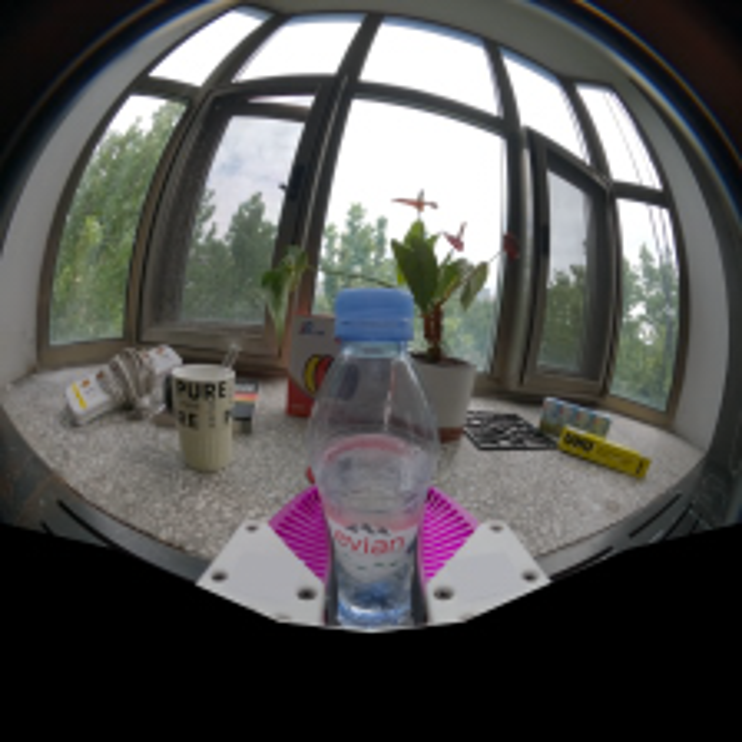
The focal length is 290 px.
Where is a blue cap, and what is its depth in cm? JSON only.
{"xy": [359, 313], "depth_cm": 9.3}
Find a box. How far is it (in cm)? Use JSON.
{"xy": [313, 346], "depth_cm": 56.2}
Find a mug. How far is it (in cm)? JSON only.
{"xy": [203, 395], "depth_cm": 30.4}
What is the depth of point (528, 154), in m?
0.741
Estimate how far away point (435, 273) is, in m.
0.492
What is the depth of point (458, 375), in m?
0.524
